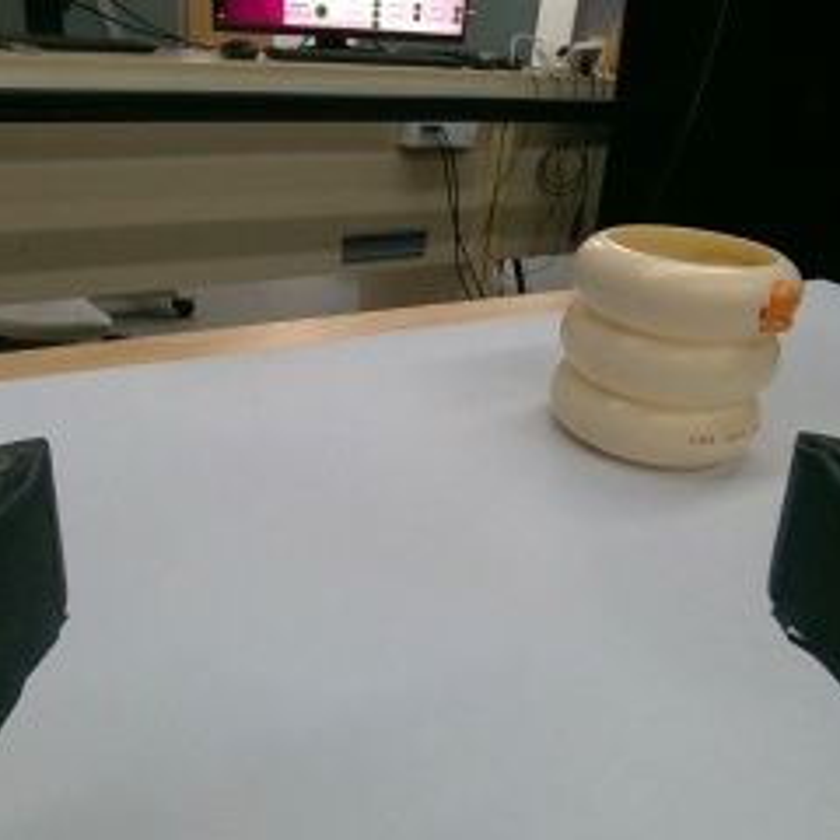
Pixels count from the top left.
Q1. Check whether the cream ringed ceramic holder measures more than 13 cm from side to side. Yes or no?
A1. no

